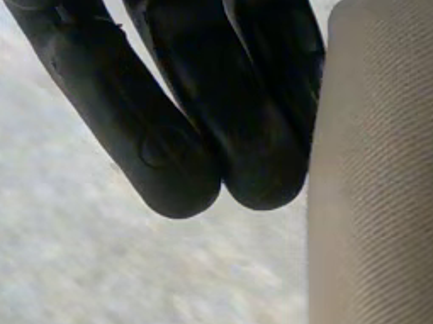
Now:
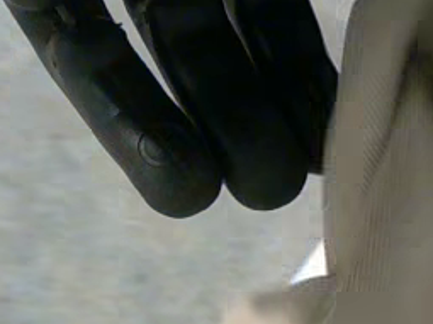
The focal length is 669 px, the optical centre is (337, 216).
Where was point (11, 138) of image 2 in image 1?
[132, 282]
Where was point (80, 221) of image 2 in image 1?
out of view
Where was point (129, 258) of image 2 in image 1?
out of view
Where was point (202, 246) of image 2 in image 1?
out of view
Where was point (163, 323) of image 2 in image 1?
out of view
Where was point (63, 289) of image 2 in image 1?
out of view
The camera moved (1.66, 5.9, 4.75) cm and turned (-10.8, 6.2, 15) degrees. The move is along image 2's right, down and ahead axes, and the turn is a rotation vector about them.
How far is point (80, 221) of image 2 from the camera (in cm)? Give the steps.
In image 1: out of view, so can't triangulate
Depth by eye ≈ 48.9 cm
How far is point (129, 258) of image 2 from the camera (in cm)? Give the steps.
In image 1: out of view, so can't triangulate
Depth by eye ≈ 50.4 cm
